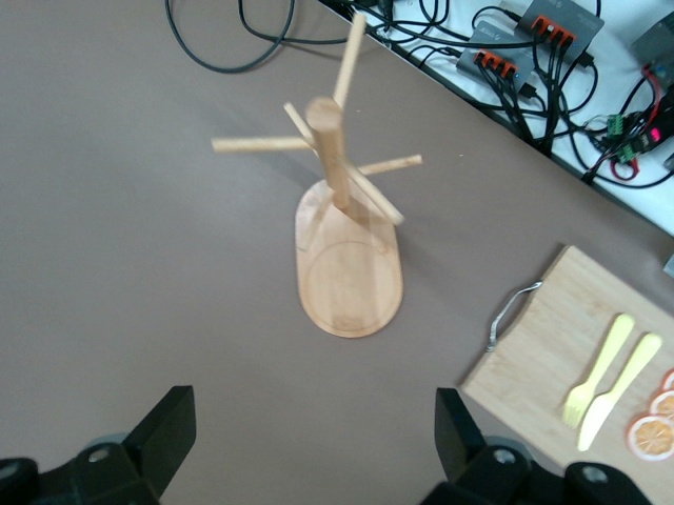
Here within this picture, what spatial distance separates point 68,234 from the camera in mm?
578

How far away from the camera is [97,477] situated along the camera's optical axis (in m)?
0.098

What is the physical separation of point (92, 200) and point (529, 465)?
2.098 ft

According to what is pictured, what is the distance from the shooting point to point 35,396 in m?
0.564

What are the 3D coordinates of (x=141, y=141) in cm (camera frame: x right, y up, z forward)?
(-28.6, 16.6, 58.3)

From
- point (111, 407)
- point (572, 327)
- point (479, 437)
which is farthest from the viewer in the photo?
point (111, 407)

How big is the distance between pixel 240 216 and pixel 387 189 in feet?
0.677

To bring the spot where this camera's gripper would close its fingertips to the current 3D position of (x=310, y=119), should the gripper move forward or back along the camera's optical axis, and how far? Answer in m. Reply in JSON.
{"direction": "forward", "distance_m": 0.112}

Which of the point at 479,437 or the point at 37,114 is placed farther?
the point at 37,114

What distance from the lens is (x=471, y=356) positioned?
0.542 metres

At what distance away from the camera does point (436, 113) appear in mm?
567

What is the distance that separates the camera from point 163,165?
57.9 centimetres

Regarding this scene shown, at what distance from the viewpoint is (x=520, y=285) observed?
1.788ft

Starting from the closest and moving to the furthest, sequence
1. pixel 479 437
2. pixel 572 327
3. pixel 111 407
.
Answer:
pixel 479 437 < pixel 572 327 < pixel 111 407

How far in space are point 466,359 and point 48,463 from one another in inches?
23.10

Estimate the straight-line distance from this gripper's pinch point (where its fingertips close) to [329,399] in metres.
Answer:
0.403

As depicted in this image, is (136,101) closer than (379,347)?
No

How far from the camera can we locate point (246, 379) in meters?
0.553

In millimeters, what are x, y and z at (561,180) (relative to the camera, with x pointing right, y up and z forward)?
(301, 104, 552)

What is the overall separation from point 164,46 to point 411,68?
359 mm

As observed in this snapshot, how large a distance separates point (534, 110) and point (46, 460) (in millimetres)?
824

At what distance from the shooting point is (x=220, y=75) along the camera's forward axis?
585 mm

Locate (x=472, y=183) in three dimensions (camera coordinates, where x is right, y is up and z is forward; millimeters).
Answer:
(181, 101, 558)

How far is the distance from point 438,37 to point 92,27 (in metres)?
0.507

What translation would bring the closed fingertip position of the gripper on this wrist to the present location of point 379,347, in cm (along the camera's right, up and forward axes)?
(6.3, -6.0, 38.4)

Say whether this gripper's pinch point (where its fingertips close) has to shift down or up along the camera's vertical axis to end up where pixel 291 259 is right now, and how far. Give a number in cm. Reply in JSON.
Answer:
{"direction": "up", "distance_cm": 5.9}

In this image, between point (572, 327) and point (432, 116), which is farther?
point (432, 116)
